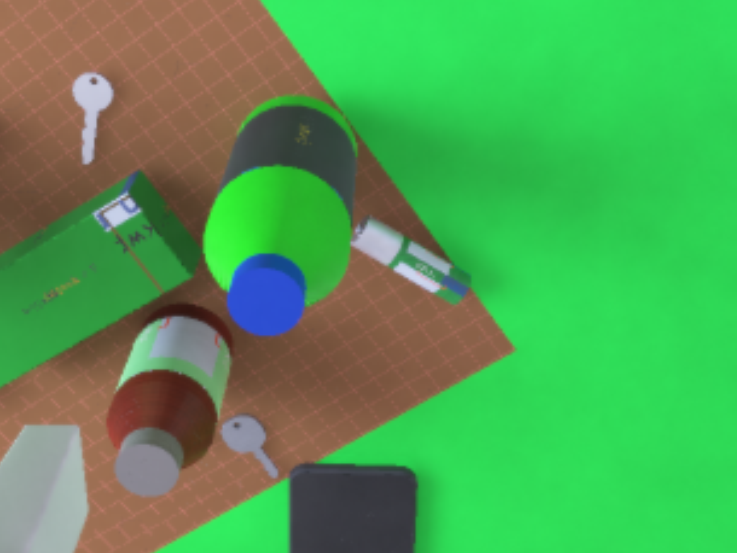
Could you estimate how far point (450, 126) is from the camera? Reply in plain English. About 57.7 cm.
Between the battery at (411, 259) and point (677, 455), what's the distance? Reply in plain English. Roughly 20.6 cm in a straight line.
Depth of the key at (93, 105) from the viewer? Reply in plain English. I'd say 57.1 cm.
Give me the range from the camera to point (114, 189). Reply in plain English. Estimated at 58.4 cm.
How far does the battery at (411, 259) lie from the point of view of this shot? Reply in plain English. Somewhere near 59.3 cm.
